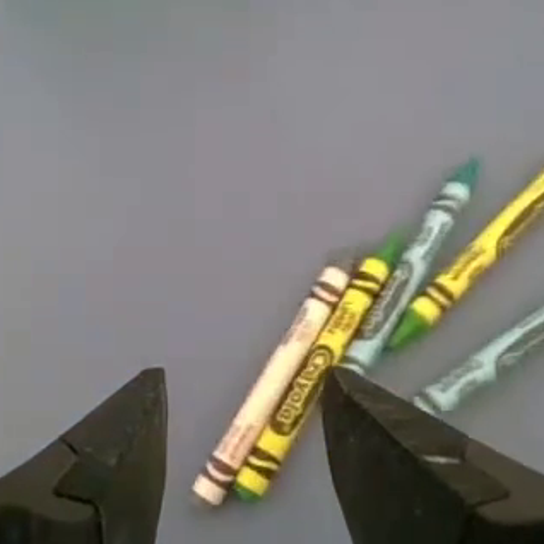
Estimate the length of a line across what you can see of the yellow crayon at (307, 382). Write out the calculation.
Real size: about 9.1 cm
Edge pixels: (242, 498), (391, 237)
Size in pixels = sqrt((391 - 242)^2 + (498 - 237)^2) = 301 px
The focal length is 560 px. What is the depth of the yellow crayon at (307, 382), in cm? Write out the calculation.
Depth = focal length * real size / size in pixels = 560 * 9.1 / 301 = 16.9 cm
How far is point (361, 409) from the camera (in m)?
0.086
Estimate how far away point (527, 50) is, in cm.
19.0
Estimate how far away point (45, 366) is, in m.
0.175
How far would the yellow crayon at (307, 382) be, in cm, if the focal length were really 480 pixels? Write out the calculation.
Depth = focal length * real size / size in pixels = 480 * 9.1 / 301 = 14.5 cm
